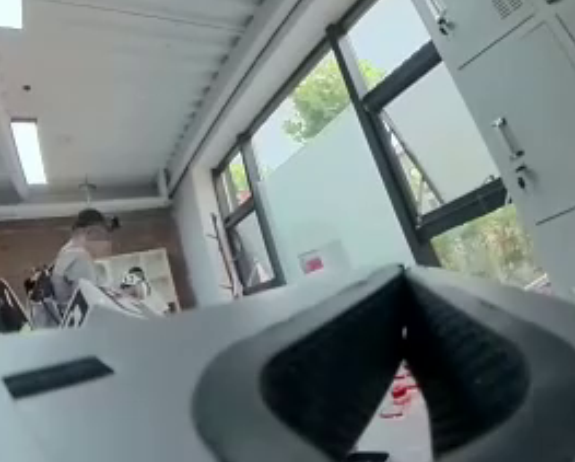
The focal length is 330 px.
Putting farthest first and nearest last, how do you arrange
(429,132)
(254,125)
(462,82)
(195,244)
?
(195,244)
(254,125)
(429,132)
(462,82)

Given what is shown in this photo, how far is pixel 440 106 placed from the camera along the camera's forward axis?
1.640m

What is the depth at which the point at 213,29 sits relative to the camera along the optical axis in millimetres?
2365

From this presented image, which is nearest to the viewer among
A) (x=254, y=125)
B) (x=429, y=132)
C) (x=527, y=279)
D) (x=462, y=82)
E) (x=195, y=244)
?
(x=462, y=82)

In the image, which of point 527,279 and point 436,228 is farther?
point 436,228

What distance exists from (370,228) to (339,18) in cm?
155.7

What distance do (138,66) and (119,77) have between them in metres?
0.210

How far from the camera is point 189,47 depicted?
2504mm

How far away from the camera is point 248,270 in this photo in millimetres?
4220

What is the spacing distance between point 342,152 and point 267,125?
1156 mm

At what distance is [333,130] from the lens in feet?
7.903

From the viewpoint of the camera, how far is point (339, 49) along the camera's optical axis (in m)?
2.094

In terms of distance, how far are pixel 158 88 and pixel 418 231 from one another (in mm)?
2552

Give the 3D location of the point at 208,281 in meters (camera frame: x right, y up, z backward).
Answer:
(-0.944, -0.612, -4.383)

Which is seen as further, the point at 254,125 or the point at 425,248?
the point at 254,125

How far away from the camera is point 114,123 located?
3290mm

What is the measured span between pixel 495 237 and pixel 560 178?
1.103 meters

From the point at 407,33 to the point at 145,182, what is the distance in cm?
415.1

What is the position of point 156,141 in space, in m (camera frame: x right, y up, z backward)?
(-1.531, 0.925, -3.878)

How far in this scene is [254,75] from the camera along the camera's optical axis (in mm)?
2645

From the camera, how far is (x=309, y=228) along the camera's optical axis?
2926mm

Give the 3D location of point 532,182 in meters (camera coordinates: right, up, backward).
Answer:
(0.584, 0.081, -0.660)

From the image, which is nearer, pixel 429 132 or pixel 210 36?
pixel 429 132
